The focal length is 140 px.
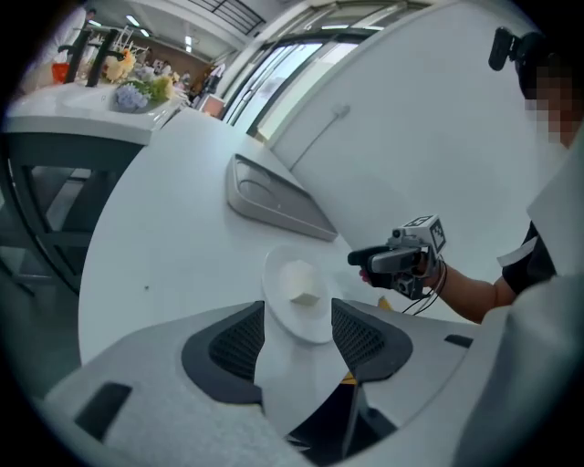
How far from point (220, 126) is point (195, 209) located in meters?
0.714

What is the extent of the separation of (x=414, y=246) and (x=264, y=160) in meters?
0.639

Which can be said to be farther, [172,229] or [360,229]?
[360,229]

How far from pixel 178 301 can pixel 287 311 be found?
0.368ft

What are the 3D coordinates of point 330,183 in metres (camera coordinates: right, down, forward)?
(0.197, -0.275, 0.724)

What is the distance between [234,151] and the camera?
16.36 inches

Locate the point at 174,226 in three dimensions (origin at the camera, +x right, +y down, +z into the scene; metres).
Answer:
(-0.138, -0.008, 0.128)

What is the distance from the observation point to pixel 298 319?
146 mm

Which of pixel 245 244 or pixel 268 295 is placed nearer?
pixel 268 295

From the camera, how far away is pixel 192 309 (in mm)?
94

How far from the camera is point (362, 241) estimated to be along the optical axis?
0.627 m

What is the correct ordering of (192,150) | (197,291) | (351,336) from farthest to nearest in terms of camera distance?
(192,150) > (197,291) > (351,336)

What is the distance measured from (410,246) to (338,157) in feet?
2.176

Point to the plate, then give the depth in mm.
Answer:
(296, 295), 161 mm

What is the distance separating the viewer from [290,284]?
0.178m

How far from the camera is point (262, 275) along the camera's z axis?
17.1 cm

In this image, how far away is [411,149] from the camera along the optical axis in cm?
47.6

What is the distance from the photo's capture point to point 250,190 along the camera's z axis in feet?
0.840
